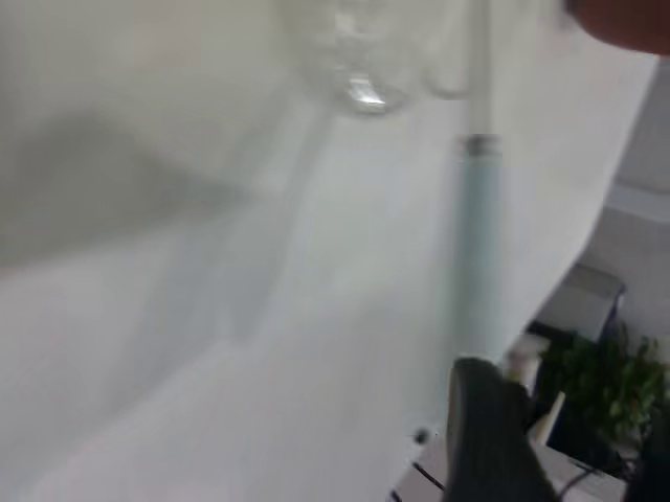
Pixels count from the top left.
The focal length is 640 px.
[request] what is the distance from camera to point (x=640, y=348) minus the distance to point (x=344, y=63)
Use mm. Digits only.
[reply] 5397
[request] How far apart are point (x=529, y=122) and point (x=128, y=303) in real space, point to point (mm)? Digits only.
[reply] 260
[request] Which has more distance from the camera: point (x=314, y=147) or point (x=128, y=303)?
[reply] point (x=314, y=147)
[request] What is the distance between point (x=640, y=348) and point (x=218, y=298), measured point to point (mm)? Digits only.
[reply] 6035
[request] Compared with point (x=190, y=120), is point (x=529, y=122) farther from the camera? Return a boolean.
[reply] true
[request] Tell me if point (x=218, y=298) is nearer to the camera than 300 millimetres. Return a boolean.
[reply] true
